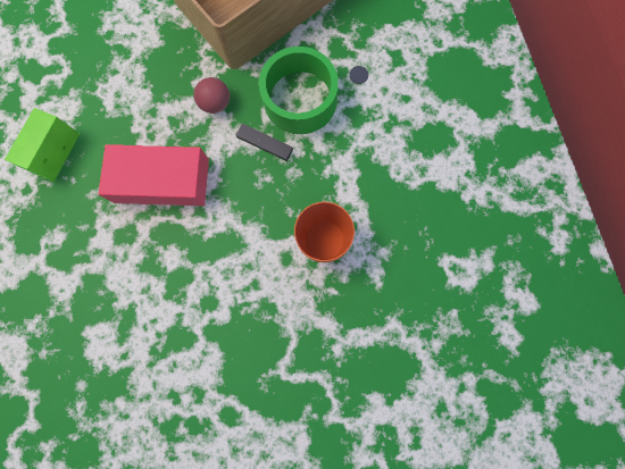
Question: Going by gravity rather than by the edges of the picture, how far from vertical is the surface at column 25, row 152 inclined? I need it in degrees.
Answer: 90°

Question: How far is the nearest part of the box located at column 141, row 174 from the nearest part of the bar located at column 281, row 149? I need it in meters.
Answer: 0.042 meters

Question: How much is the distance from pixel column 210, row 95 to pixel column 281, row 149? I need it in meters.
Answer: 0.102 meters

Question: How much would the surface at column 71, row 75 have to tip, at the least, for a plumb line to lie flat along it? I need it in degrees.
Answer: 90°

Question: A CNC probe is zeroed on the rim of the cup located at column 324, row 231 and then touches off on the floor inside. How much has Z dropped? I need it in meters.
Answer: 0.065 meters

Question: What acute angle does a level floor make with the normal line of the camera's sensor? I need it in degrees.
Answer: 81°

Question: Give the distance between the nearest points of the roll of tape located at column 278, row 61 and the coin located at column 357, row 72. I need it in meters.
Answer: 0.023 meters

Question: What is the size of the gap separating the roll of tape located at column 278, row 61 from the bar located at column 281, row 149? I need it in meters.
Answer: 0.017 meters

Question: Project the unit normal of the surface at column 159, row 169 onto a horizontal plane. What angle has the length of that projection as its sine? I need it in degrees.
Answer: 0°

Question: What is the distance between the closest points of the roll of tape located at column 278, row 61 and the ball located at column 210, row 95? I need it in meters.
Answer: 0.038 meters

